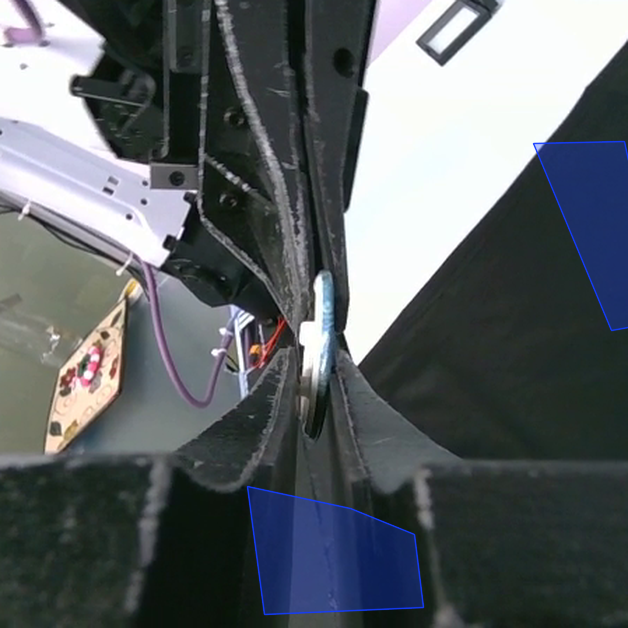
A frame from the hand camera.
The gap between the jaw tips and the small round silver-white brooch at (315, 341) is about 2.1 centimetres.
